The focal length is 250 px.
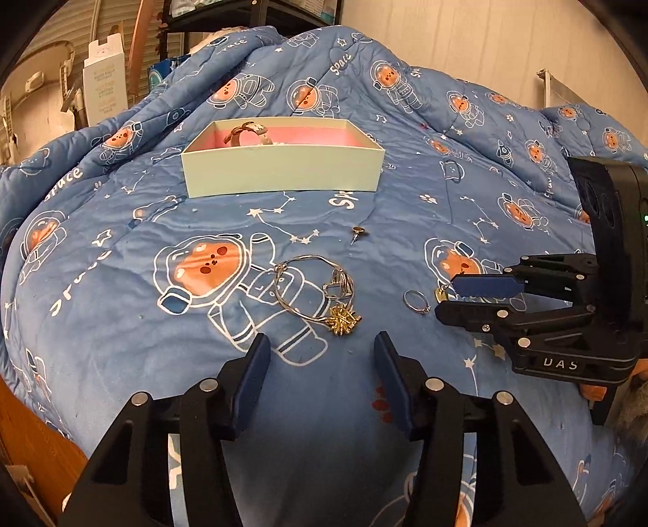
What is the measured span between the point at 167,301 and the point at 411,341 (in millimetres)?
145

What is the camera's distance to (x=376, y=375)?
0.113 metres

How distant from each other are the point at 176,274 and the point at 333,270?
105 millimetres

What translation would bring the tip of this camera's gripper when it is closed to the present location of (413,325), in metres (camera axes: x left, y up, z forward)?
(-0.054, 0.003, 0.010)

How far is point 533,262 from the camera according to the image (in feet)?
0.458

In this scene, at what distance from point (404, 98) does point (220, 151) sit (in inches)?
17.81

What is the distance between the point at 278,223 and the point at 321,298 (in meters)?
0.080

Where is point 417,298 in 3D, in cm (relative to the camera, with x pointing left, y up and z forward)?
(-6.3, -1.7, 15.9)

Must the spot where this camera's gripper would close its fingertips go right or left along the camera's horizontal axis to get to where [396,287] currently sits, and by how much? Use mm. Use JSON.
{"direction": "right", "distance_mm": 50}

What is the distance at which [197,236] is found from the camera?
0.173 metres

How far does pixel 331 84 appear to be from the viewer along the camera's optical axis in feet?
1.239

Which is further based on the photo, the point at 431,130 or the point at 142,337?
the point at 431,130

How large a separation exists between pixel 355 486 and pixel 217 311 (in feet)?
0.368

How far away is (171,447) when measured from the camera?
0.238 ft

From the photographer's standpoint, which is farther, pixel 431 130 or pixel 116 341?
pixel 431 130

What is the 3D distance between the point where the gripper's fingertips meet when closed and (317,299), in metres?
0.025

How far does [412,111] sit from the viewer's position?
44.3 centimetres

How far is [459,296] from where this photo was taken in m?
0.168

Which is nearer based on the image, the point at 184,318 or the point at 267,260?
the point at 184,318

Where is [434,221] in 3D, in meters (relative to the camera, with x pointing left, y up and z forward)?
(-0.116, 0.054, 0.237)

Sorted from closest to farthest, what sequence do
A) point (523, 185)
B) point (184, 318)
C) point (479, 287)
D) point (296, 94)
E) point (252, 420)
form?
1. point (252, 420)
2. point (184, 318)
3. point (479, 287)
4. point (296, 94)
5. point (523, 185)

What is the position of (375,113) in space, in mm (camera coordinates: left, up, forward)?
(-107, 331, 431)

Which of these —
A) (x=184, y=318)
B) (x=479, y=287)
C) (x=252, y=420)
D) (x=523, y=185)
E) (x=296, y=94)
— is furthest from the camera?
(x=523, y=185)

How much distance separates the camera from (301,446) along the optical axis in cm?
8.5

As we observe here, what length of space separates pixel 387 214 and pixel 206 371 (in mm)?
201

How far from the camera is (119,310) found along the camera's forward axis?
0.374 ft

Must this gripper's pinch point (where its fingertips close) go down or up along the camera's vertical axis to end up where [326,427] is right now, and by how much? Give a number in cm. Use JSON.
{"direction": "down", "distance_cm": 3.1}
